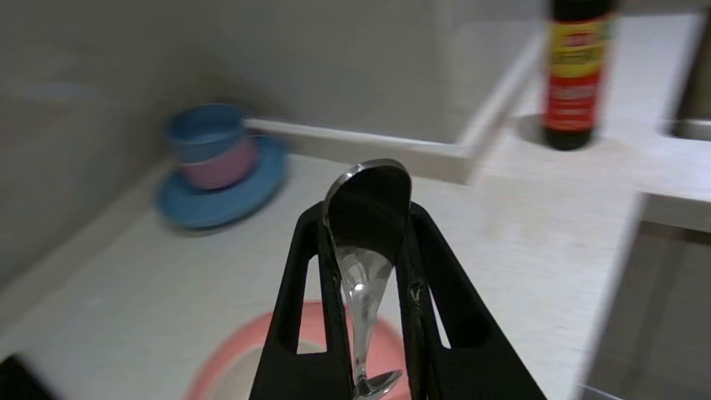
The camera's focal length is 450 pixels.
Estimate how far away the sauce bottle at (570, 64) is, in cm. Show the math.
Physical size ≈ 5.3 cm
Endpoints: (549, 63), (604, 66)
Size in pixels = √((604 - 549)² + (66 - 63)²) = 55 px
Distance from the camera = focal length × physical size / size in pixels = 450 × 5.3 / 55 = 43.4 cm
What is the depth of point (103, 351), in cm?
48.8
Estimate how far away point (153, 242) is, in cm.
61.1
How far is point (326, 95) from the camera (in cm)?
57.4
